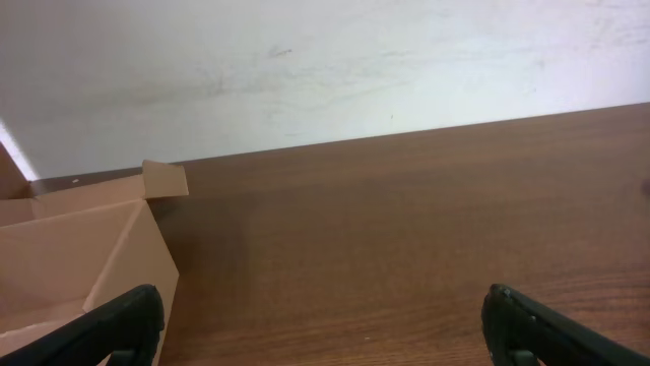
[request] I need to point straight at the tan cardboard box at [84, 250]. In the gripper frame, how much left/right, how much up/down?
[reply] left: 23.6 cm; down: 12.7 cm
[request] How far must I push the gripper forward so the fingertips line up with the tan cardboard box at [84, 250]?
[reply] 18.7 cm
